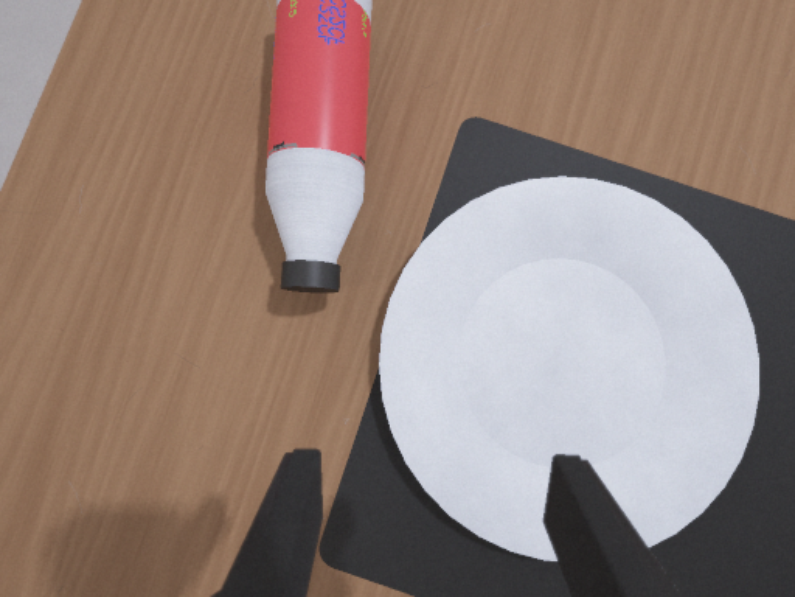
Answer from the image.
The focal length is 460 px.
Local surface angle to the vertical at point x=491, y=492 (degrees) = 77°
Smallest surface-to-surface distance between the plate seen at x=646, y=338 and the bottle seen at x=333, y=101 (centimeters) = 2.7 cm
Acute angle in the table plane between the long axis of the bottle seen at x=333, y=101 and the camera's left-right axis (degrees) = 88°
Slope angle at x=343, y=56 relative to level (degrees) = 35°
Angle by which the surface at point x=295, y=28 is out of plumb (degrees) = 67°
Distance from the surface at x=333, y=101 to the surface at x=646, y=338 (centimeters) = 21.1 cm
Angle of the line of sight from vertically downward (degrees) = 5°
